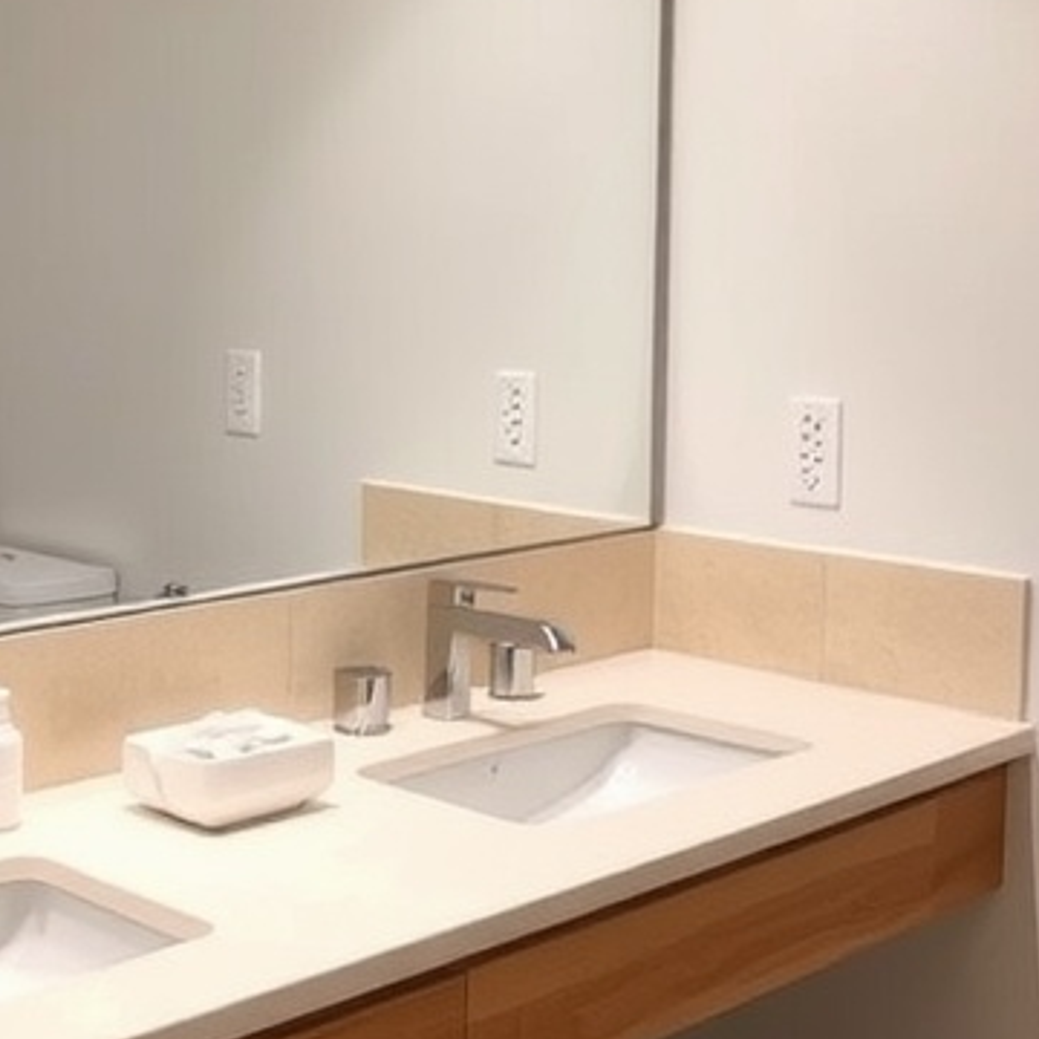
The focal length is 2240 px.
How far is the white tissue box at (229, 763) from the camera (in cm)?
202.3
